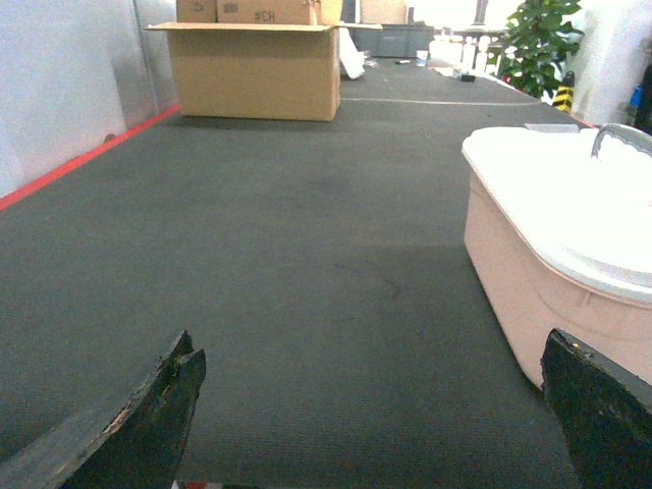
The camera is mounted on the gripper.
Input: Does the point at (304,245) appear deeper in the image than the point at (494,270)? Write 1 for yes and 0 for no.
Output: 1
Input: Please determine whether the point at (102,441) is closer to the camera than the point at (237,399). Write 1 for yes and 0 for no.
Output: 1
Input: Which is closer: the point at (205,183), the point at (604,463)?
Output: point at (604,463)
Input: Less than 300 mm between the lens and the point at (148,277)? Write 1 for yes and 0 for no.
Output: 0
